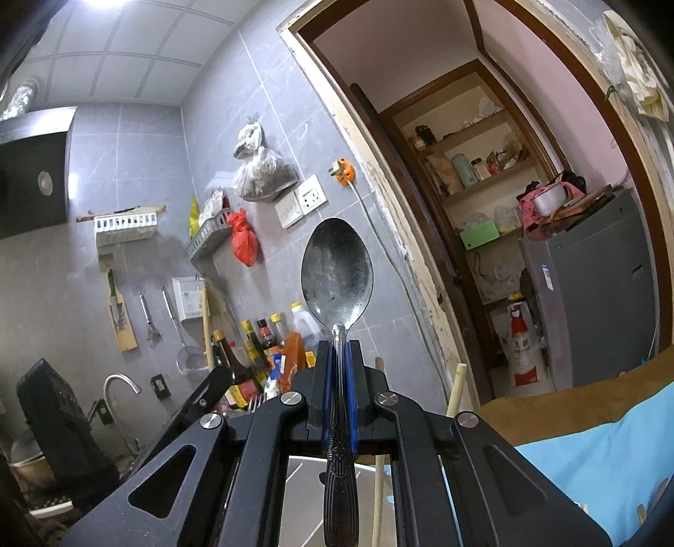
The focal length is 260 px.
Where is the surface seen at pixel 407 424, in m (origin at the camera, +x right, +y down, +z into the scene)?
(0.021, 0.042, 0.065)

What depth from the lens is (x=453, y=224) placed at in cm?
163.5

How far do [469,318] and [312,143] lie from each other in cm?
101.4

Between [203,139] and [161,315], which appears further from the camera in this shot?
[203,139]

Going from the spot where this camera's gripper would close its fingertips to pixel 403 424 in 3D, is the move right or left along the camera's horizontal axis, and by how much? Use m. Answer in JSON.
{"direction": "right", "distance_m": 0.019}

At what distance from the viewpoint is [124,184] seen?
75.7cm

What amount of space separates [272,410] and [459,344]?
1.961 ft

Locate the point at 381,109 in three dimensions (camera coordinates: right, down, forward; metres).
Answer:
(0.359, -1.319, 1.653)

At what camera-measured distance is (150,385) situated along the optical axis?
64.7 cm

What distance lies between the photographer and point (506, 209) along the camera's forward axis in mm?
1420

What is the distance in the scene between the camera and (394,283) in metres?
0.597

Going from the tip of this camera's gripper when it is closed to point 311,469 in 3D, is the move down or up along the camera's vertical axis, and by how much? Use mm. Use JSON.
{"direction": "down", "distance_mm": 107}

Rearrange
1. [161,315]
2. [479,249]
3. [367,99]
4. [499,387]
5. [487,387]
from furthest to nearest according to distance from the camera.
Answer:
1. [479,249]
2. [499,387]
3. [367,99]
4. [487,387]
5. [161,315]

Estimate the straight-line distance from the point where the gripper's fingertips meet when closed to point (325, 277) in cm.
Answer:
5.2

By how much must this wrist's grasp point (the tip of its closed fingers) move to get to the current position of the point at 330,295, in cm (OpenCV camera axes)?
(-0.4, -2.8, 2.9)

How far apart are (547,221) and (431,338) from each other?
0.862m

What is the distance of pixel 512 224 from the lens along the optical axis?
1.376m

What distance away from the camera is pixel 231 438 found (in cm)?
6.2

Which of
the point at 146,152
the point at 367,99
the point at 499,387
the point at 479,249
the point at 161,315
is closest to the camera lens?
the point at 161,315

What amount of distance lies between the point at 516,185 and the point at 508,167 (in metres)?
0.136

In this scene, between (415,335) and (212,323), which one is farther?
(212,323)

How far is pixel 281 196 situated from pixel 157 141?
86.9 centimetres

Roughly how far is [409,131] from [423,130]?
0.475ft

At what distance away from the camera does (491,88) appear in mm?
1154

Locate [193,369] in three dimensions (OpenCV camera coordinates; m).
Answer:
(-0.506, 0.317, 0.790)

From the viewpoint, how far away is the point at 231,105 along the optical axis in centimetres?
80.1

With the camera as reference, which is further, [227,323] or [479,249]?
[479,249]
